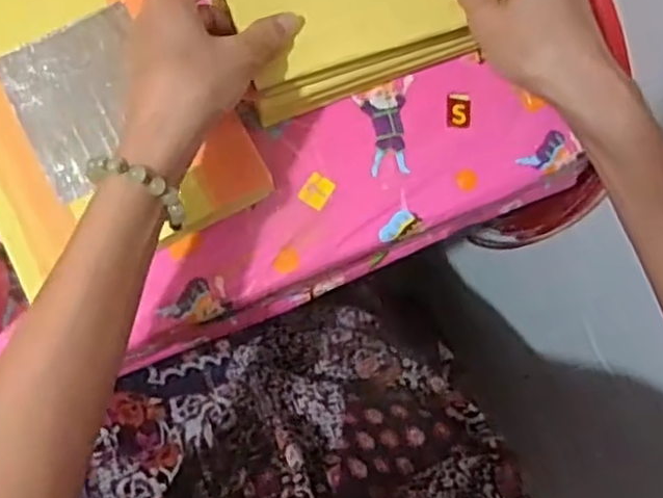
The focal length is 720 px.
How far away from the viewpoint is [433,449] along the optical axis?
0.521 m

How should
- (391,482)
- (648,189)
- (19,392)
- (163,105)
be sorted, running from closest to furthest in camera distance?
(19,392) → (163,105) → (648,189) → (391,482)

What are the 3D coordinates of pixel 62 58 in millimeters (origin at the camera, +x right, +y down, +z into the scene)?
(-171, -121, 435)

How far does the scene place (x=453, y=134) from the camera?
471 mm

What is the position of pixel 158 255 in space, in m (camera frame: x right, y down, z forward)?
(-0.108, 0.003, 0.439)

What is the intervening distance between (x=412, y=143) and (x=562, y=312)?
37.7cm

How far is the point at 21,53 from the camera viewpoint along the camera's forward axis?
430mm

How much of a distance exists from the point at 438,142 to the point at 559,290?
1.147ft

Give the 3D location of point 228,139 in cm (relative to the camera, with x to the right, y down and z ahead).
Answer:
(-6.4, -6.8, 43.2)

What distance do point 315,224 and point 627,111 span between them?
0.626 feet

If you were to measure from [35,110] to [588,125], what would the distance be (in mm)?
320

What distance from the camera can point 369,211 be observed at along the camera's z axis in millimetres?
462

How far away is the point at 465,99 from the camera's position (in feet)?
1.553

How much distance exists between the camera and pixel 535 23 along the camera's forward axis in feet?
1.207

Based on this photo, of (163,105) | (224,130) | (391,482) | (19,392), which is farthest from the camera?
(391,482)

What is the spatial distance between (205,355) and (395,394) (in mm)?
172

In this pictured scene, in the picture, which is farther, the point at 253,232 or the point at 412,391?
the point at 412,391

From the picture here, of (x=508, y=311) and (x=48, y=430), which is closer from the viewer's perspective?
(x=48, y=430)

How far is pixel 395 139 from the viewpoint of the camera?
0.466m

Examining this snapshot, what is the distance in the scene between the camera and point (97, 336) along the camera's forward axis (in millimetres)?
315

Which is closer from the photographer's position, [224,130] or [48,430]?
[48,430]

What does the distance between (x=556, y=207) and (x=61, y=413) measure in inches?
19.29

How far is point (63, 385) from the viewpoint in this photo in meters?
0.304
